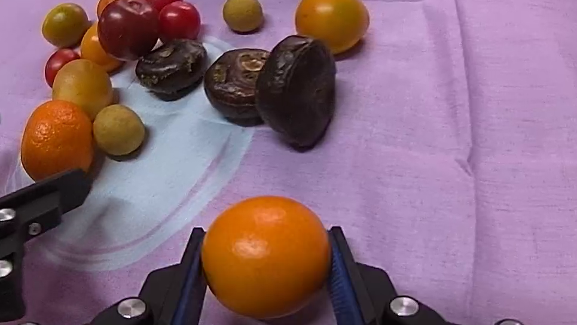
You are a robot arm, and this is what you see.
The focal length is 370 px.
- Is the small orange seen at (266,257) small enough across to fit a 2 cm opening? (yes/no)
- No.
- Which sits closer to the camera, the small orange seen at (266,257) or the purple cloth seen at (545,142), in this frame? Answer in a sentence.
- Of the small orange seen at (266,257) and the purple cloth seen at (545,142), the camera is closer to the small orange.
